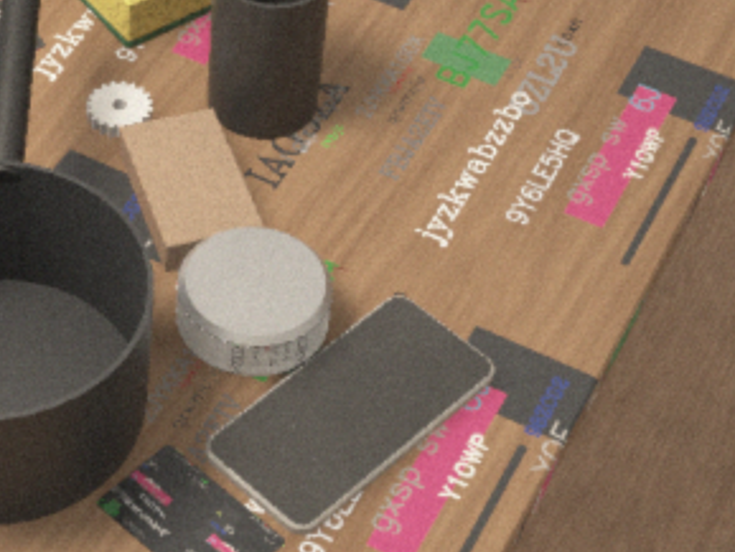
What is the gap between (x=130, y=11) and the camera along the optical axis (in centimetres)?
116.4

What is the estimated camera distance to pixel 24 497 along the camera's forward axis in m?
0.938

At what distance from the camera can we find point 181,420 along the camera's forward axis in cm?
100.7

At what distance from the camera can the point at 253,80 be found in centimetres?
111.2

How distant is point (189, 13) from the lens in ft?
3.948

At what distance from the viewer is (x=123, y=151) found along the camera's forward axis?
1116mm
